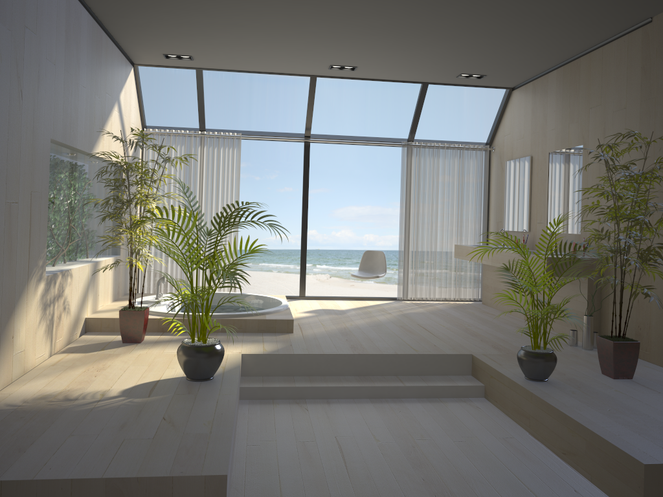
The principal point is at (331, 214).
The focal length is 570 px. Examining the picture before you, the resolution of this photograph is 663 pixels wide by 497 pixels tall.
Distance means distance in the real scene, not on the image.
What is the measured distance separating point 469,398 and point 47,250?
130 inches

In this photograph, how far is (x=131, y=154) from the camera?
21.6 feet

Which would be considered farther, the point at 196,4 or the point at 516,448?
the point at 196,4

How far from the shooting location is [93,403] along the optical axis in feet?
10.3

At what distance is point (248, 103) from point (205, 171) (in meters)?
10.7

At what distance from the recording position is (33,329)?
384 cm

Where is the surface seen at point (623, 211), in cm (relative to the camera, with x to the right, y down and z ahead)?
(198, -1, 388)

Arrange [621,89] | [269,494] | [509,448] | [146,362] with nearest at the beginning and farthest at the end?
[269,494] → [509,448] → [146,362] → [621,89]

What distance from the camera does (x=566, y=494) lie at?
9.23 ft

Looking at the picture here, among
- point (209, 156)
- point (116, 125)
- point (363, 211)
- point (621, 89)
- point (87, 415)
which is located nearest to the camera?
point (87, 415)

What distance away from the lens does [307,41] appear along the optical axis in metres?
5.52

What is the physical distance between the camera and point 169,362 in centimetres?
405

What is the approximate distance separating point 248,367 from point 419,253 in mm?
3703

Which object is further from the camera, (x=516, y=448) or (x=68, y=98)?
(x=68, y=98)

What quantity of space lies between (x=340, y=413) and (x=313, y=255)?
547 inches

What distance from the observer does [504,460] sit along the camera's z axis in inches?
126

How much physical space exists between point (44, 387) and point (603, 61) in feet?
17.0

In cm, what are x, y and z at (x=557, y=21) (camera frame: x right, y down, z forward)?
(188, -160, 477)

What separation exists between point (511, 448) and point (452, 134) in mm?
14945

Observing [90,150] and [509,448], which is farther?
[90,150]

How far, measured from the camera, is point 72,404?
310 centimetres

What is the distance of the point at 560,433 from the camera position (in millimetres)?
3255

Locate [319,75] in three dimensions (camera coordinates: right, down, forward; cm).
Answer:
(-14, -165, 680)
